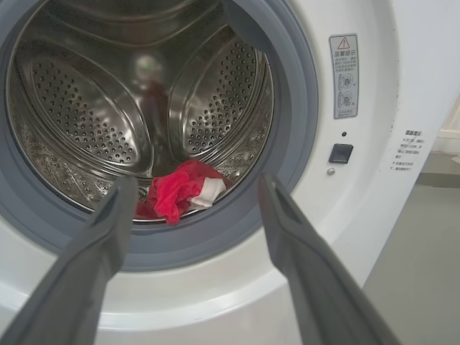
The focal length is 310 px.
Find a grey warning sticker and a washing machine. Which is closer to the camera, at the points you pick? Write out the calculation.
Grey warning sticker: at (341, 42), depth ≈ 27.9 cm
Washing machine: at (63, 52), depth ≈ 59.5 cm
Comparison: 27.9 < 59.5
Closer: grey warning sticker
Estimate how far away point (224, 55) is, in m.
0.613
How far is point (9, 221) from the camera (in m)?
0.308
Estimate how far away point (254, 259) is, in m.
0.385
